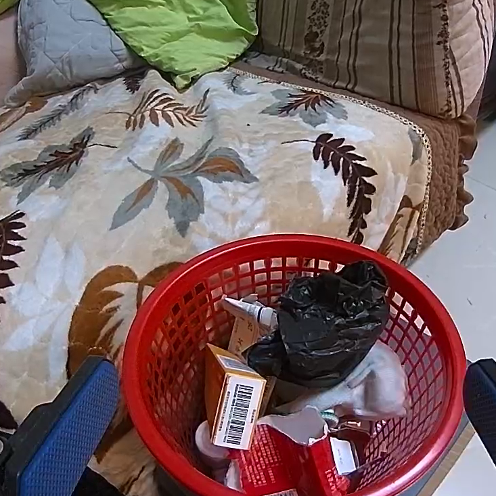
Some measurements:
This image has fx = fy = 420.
Between the black plastic bag at <333, 317> and the basket at <183, 317>, the tinier object in reality is the black plastic bag.
Moving the basket at <183, 317> over to the black plastic bag at <333, 317> requires a horizontal shift in the frame to the right.
